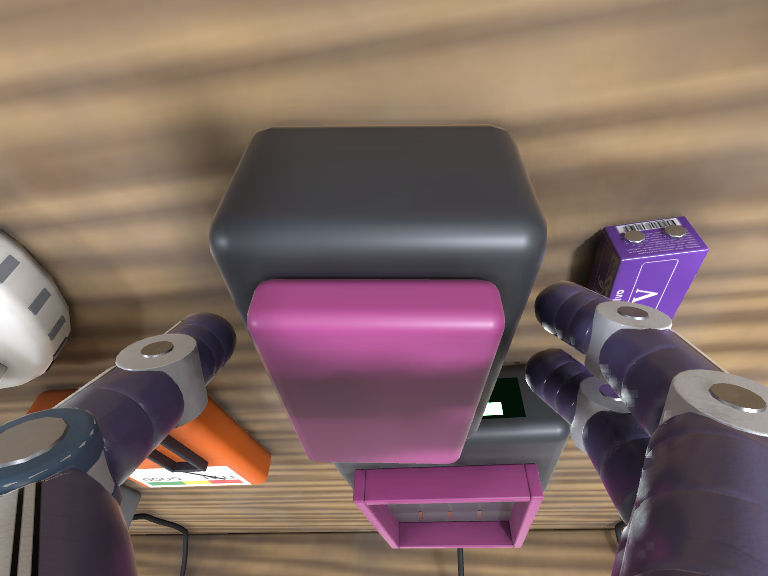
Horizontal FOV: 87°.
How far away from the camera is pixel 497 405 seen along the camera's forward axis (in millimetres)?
187

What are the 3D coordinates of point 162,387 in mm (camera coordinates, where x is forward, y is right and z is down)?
(93, -51, 23)

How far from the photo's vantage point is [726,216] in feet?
0.440

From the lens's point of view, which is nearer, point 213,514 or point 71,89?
point 71,89

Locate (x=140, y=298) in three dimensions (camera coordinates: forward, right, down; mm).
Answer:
(173, -104, 4)

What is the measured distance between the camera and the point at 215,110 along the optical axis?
11.1cm

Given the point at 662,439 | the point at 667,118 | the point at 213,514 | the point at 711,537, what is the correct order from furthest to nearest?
the point at 213,514 → the point at 667,118 → the point at 662,439 → the point at 711,537

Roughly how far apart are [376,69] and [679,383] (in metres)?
0.095

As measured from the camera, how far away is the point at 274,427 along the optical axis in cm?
27.4

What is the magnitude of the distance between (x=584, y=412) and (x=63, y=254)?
7.35 inches

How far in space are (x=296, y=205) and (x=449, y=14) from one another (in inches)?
2.25

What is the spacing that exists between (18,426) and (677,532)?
104 mm

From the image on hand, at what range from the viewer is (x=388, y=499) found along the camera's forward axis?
199 millimetres

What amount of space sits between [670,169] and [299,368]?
4.81 inches

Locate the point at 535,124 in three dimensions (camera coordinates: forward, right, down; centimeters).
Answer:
(11.2, 4.2, -4.5)

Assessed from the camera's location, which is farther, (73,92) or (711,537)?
(73,92)

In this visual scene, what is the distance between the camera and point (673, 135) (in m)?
0.113

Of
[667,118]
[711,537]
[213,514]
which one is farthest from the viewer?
[213,514]

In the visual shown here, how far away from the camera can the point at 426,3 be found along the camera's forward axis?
9.1cm

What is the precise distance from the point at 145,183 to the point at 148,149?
1.3 cm

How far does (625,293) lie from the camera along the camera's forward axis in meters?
0.138

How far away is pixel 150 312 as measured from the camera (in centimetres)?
18.0
